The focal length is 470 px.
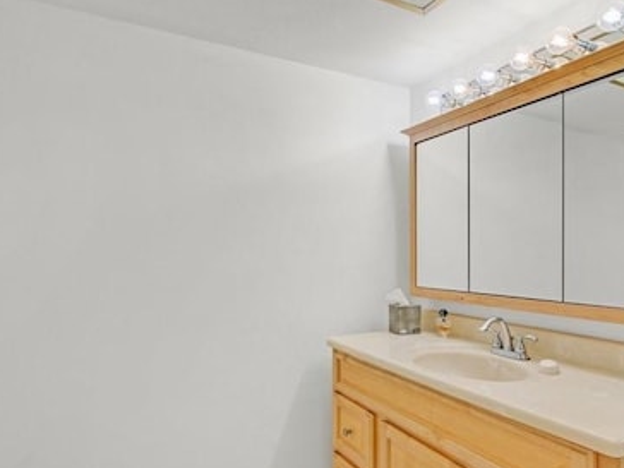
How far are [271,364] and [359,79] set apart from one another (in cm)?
145

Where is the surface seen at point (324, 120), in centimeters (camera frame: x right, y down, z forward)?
(7, -54, 227)

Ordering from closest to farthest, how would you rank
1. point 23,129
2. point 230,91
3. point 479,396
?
point 479,396
point 23,129
point 230,91

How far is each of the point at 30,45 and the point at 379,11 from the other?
1255 mm

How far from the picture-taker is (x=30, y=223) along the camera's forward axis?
5.68 feet

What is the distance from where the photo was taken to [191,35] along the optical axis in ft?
6.53

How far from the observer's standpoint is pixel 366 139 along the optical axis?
7.80ft

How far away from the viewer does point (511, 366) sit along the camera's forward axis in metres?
1.62

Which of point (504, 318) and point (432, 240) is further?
point (432, 240)

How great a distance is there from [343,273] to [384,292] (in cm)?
27

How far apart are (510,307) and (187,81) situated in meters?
1.59

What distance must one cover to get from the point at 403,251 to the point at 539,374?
1099 millimetres

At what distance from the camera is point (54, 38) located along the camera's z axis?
179 cm

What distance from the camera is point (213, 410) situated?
1.98 meters

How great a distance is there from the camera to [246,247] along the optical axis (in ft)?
6.82

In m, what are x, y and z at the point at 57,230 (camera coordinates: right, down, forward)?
(-0.91, -0.01, 1.77)

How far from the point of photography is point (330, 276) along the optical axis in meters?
2.26

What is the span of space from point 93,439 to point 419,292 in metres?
1.50

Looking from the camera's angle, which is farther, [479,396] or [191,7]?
[191,7]

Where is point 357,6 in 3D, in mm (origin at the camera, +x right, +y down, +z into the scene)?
(175, -829, 1734)

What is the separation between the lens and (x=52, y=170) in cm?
177

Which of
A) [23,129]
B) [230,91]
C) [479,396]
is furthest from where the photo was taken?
[230,91]

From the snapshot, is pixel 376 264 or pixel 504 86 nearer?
pixel 504 86
